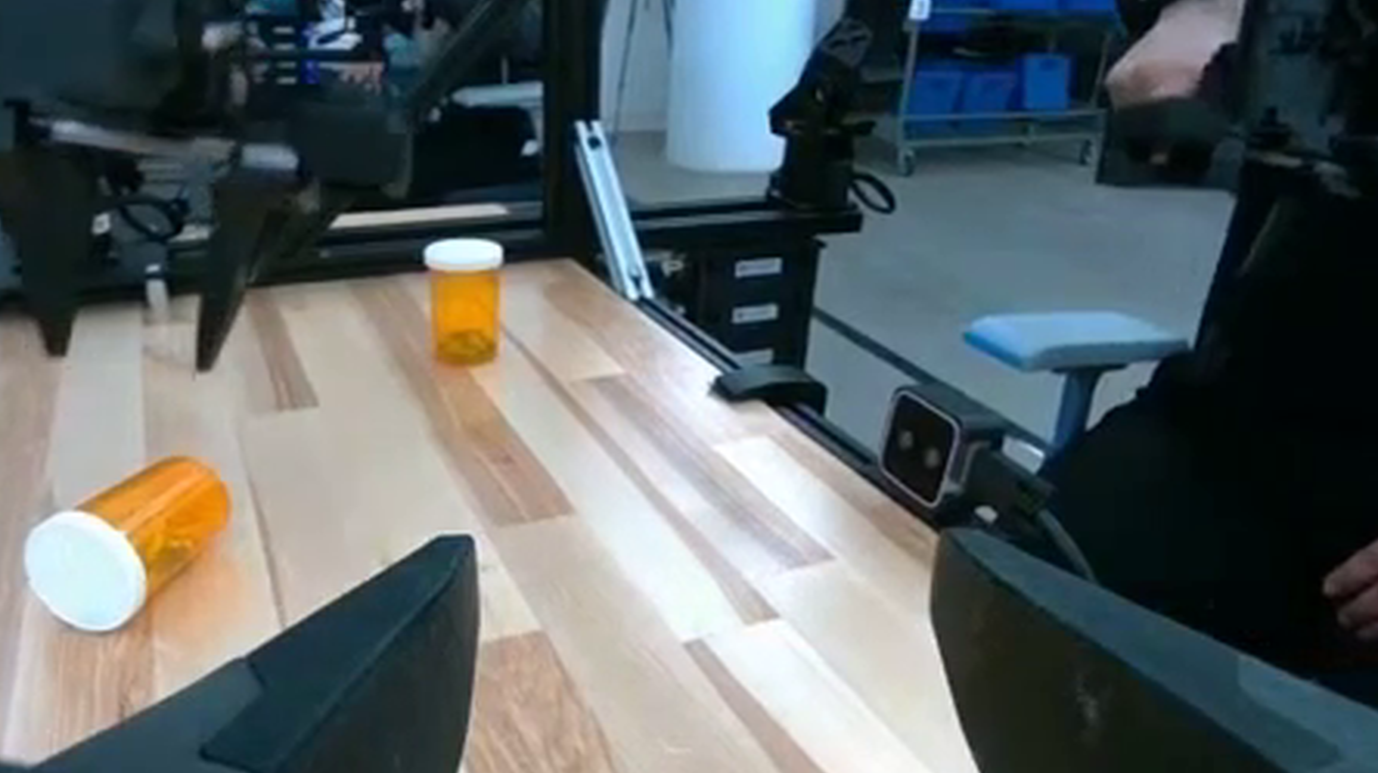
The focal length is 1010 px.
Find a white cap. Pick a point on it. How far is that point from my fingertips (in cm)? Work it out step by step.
Where the fingertips would meet: at (717, 580), depth ~ 11.0 cm
White cap: at (82, 563), depth ~ 35.9 cm
Forward = object depth - fingertip depth = 35.9 - 11.0 = 24.9 cm
Right of the fingertips ~ -20.5 cm
Down from the fingertips ~ 3.8 cm
Distance = sqrt(forward**2 + right**2 + down**2) = sqrt(24.9**2 + (-20.5)**2 + 3.8**2) = 32.5 cm
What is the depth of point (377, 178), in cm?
35.6
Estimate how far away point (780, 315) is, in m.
0.911
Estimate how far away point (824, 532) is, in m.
0.450
